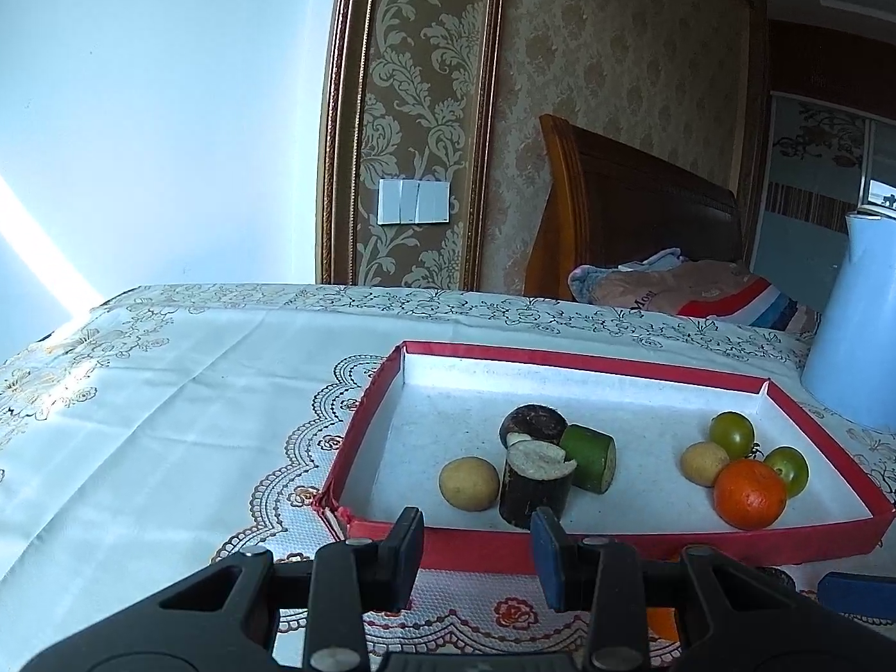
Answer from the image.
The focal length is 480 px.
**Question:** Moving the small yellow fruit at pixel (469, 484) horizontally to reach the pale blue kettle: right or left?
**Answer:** right

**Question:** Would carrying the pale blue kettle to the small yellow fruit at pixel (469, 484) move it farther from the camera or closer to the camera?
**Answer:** closer

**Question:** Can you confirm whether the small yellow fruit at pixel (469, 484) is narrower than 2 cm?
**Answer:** No

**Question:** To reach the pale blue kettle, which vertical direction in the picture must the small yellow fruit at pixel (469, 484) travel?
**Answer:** up

